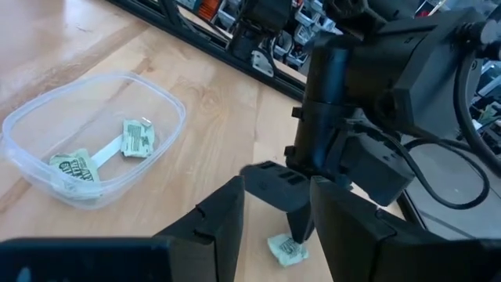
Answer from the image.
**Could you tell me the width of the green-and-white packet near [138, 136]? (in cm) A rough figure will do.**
3 centimeters

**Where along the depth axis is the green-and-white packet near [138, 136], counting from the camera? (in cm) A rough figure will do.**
27 centimeters

